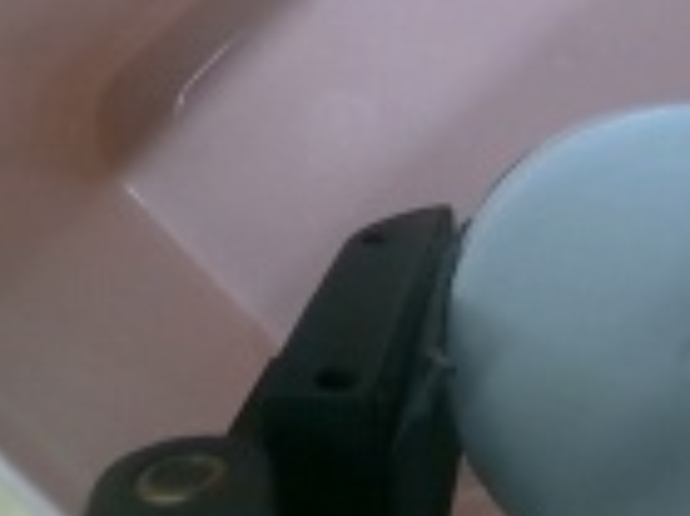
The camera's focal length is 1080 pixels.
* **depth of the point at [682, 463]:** 0.086 metres.
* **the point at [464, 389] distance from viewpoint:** 0.090 metres.
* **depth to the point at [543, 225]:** 0.088 metres.
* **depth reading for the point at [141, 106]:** 0.280 metres.
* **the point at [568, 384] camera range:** 0.087 metres.
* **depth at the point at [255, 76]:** 0.276 metres.
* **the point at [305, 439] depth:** 0.076 metres.
